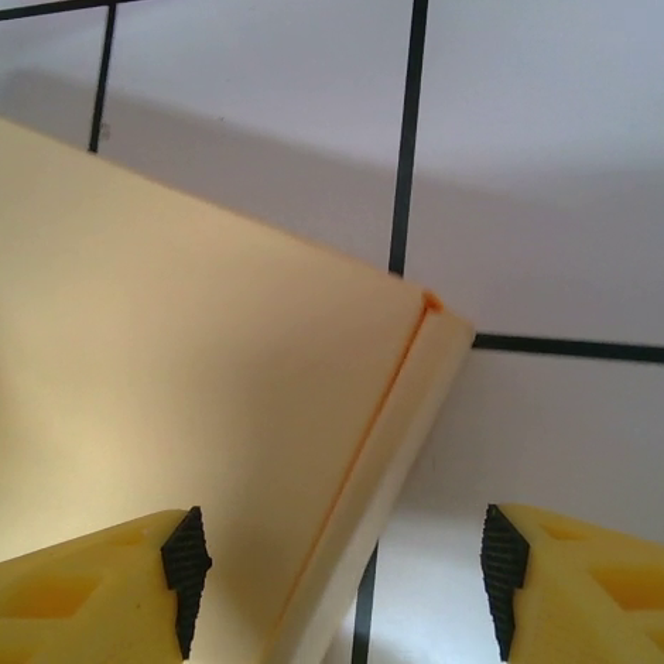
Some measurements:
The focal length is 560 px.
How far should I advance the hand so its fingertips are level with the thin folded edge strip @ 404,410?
roughly 0.6 inches

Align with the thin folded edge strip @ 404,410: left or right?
right

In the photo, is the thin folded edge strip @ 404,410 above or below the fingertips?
above

